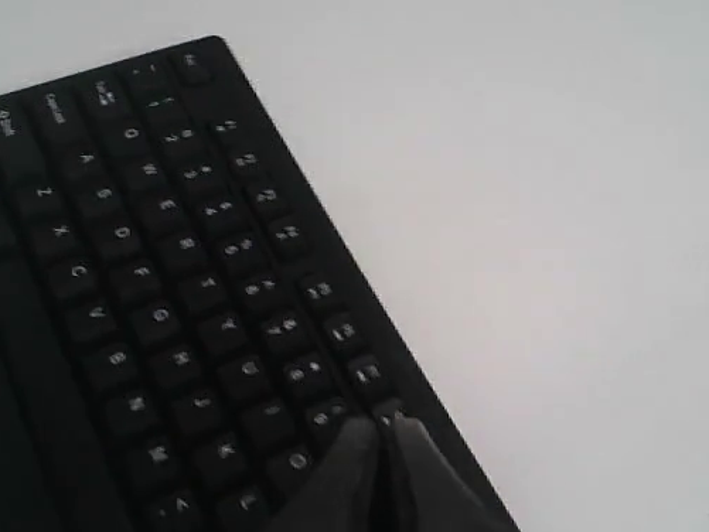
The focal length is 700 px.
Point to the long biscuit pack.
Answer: I can't tell, because I don't see any long biscuit pack.
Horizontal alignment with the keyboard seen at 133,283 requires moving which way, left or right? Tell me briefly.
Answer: From what I can see, left.
